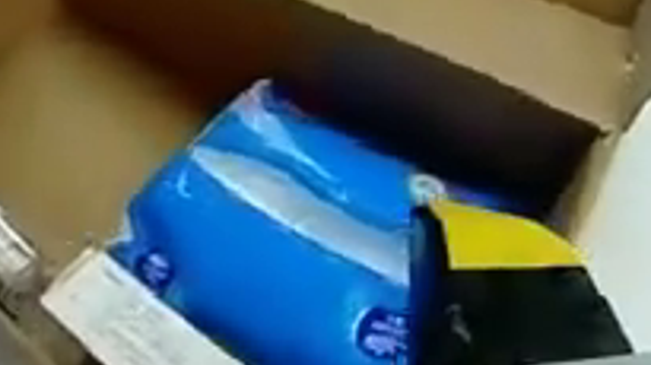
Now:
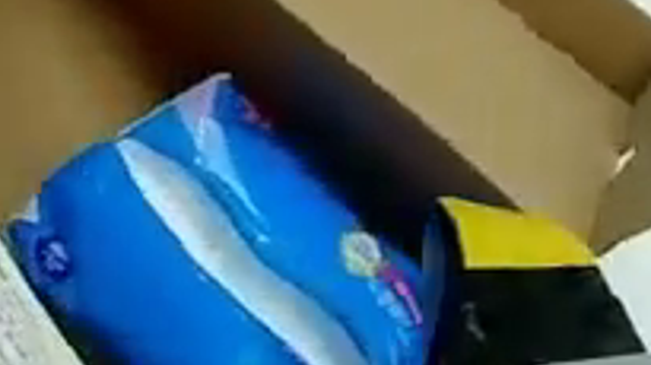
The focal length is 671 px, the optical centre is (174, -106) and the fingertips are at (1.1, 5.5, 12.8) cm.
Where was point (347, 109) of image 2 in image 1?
[380, 75]
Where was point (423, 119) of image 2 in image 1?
[452, 59]
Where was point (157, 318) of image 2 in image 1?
[265, 289]
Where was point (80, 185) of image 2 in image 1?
[166, 197]
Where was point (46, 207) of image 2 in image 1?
[138, 226]
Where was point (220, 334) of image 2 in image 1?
[326, 285]
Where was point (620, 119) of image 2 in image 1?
[621, 39]
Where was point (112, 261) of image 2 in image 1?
[211, 253]
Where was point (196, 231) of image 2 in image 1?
[280, 205]
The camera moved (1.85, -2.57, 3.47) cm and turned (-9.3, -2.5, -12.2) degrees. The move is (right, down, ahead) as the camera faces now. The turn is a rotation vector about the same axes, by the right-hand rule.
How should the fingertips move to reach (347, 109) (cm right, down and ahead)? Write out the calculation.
In image 1: (380, 75)
Lens distortion: noticeable, but triangulation still works here
Without the rotation = (380, 75) rotated by (9.3, 2.5, 12.2) degrees = (374, 6)
Shift in y = 6 - 109 = -103 px
Pixels from centre = 6 - (-106) = 112 px
Depth = (focal length × move down - pixels from centre × move ahead) / shift = (671 × (-2.57) - 112 × 3.47) / (-103) = (-1724.47 - 388.64) / (-103) = -2113.11 / (-103) = 20.5 cm
Right of the camera ≈ 5.6 cm
Down from the camera ≈ 7.0 cm
From the fingertips = (right, down, depth) - fingertips = (5.6, 7.0, 20.5) - (1.1, 5.5, 12.8) = (4.5, 1.5, 7.7) cm
Would closing now pinch that exact spot? no
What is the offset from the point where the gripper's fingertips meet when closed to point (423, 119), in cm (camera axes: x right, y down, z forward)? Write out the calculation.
In image 1: (452, 59)
Lens distortion: noticeable, but triangulation still works here
Without the rotation = (452, 59) rotated by (9.3, 2.5, 12.2) degrees = (447, 6)
Shift in y = 6 - 119 = -113 px
Pixels from centre = 6 - (-106) = 112 px
Depth = (focal length × move down - pixels from centre × move ahead) / shift = (671 × (-2.57) - 112 × 3.47) / (-113) = (-1724.47 - 388.64) / (-113) = -2113.11 / (-113) = 18.7 cm
Right of the camera ≈ 7.6 cm
Down from the camera ≈ 6.9 cm
From the fingertips = (right, down, depth) - fingertips = (7.6, 6.9, 18.7) - (1.1, 5.5, 12.8) = (6.5, 1.4, 5.9) cm
Would closing now pinch that exact spot? no
